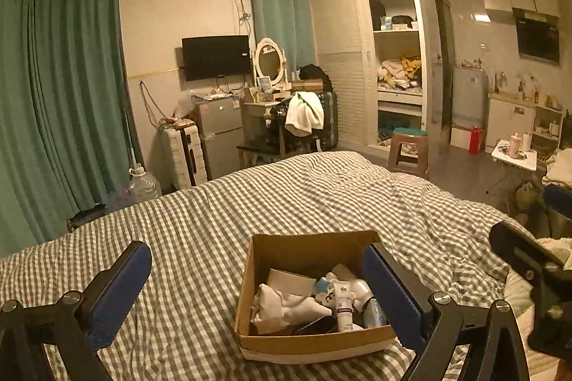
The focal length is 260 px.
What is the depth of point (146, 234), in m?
0.603
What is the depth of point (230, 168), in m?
2.440
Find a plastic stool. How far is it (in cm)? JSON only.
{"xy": [403, 136], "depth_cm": 191.6}
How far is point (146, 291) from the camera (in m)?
0.439
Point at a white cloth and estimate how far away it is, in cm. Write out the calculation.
Pixel: (306, 110)
Edge pixels: (287, 113), (323, 114)
Apparent span = sqrt((323 - 287)^2 + (114 - 113)^2) = 36 px
Actual span ≈ 24.3 cm
Depth = focal length * actual span / apparent span = 260 * 24.3 / 36 = 175.5 cm
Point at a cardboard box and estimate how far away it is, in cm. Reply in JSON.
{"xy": [312, 256], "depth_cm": 41.6}
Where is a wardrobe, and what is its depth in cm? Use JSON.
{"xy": [352, 48], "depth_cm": 255.8}
